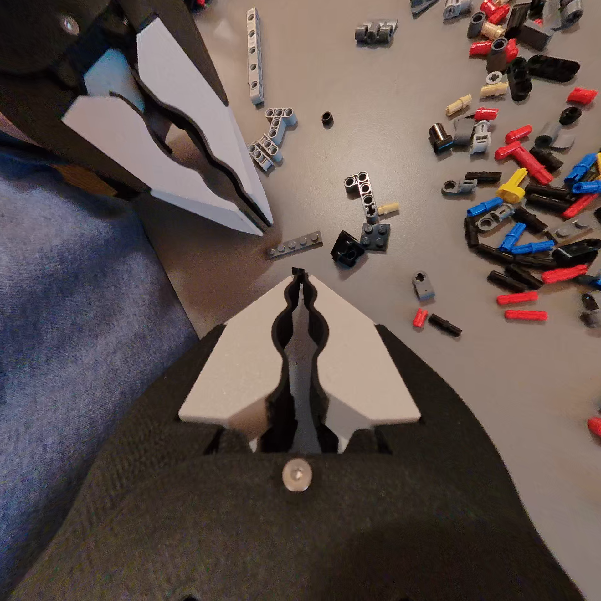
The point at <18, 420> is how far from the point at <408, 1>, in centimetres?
Approximately 32.1 centimetres.
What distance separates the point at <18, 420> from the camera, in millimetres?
I'd say 108 millimetres.
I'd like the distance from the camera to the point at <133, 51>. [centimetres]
Roughly 12.0 centimetres from the viewpoint.
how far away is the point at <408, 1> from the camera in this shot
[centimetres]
16.7 centimetres from the camera.
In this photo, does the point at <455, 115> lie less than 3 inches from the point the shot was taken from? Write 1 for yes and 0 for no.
0
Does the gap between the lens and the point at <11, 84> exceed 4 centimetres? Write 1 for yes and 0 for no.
1
